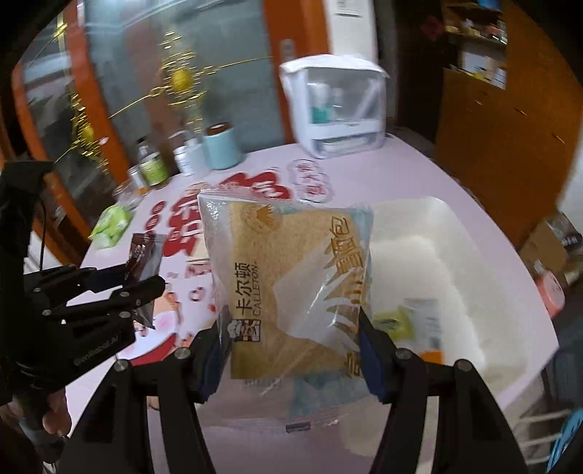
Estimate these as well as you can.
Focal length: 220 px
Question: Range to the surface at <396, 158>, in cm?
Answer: 59.8 cm

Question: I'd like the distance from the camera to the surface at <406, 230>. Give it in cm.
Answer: 37.5 cm

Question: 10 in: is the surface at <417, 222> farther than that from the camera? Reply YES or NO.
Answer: YES

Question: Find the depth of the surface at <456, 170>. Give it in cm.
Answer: 161.8 cm

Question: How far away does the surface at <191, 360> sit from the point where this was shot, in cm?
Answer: 7.0 cm

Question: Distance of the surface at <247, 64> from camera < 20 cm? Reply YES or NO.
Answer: NO

